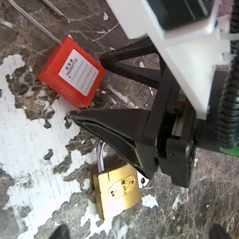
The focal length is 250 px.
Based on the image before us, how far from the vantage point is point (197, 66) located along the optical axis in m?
0.14

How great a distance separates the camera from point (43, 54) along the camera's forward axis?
0.22 meters

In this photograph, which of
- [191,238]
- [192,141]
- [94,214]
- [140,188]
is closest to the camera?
[192,141]

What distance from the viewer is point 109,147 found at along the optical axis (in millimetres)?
258

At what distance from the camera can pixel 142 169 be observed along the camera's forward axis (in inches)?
8.02

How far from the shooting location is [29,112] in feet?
0.69

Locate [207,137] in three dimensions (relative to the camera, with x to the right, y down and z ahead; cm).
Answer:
(6.0, 1.1, 16.7)

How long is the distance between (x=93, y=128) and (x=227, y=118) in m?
0.12

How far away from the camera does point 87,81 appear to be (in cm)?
22.1

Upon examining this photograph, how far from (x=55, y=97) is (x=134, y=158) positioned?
85 millimetres

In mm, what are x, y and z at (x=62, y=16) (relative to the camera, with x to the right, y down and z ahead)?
(-52, -90, 230)

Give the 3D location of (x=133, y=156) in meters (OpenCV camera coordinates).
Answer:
(0.012, 0.027, 0.207)

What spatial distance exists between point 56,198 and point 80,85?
0.09 meters

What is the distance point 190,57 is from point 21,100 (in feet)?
0.45

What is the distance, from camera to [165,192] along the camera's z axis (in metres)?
0.31

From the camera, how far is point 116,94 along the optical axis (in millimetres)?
266

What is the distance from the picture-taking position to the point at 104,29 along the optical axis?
260 mm

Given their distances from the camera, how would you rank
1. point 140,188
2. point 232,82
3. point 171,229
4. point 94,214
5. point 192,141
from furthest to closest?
point 171,229
point 140,188
point 94,214
point 192,141
point 232,82

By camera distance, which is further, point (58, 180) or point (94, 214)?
point (94, 214)

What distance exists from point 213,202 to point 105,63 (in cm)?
26.7

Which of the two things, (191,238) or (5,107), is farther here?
(191,238)

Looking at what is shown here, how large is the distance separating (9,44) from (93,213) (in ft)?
0.52

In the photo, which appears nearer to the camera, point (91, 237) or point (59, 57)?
point (59, 57)
